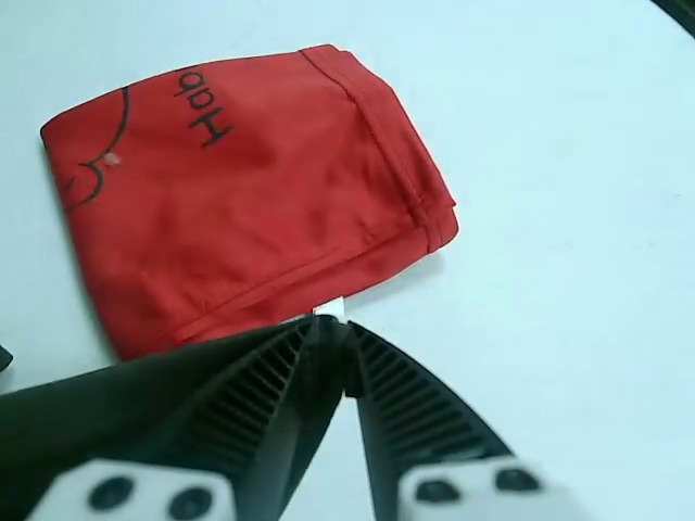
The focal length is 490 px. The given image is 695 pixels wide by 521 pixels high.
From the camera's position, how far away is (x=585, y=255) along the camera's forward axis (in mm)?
258

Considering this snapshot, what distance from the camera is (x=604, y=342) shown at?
0.239 m

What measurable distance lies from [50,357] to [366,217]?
0.148 metres

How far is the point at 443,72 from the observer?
0.304 m

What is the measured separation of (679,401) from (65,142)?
1.037 feet

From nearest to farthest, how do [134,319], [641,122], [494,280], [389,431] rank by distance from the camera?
1. [389,431]
2. [134,319]
3. [494,280]
4. [641,122]

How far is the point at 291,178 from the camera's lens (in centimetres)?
22.5

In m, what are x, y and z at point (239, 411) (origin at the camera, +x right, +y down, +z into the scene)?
(-0.023, 0.029, 0.094)

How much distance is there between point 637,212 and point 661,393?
3.94 inches

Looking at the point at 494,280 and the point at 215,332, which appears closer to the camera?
the point at 215,332

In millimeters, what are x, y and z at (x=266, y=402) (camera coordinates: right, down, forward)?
(-18, 28, 98)

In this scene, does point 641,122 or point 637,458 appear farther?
point 641,122

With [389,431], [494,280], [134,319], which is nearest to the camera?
[389,431]

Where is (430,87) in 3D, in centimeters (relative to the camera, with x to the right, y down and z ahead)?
(4.4, -10.5, 29.8)

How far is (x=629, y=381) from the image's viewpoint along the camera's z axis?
232 millimetres

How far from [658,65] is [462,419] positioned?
0.335 metres

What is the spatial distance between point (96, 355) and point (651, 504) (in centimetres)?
24.6

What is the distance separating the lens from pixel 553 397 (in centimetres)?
22.5

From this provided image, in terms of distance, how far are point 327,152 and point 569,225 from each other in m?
0.137

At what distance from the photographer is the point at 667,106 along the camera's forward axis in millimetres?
311

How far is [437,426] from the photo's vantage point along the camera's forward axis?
0.092m

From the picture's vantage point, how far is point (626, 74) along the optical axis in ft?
1.048

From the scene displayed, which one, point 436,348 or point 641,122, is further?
point 641,122
